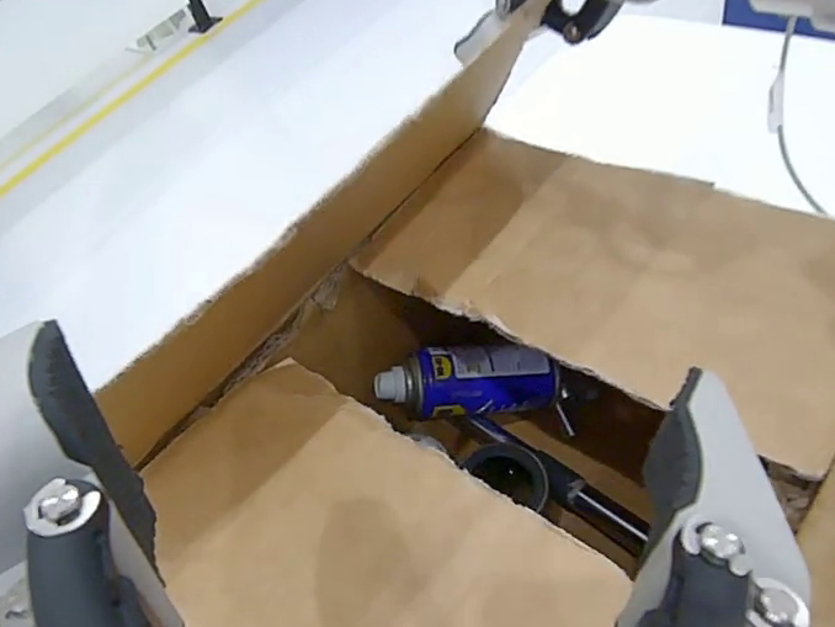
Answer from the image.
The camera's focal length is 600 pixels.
Compute the depth of the blue spray can at <478, 380> in camera coordinates. -> 14.2 in
How long is the blue spray can at <478, 380> from one end to the other? -> 4.6 in
Judging by the image, how wide do you think the blue spray can at <478, 380> is? -> 1.8 in
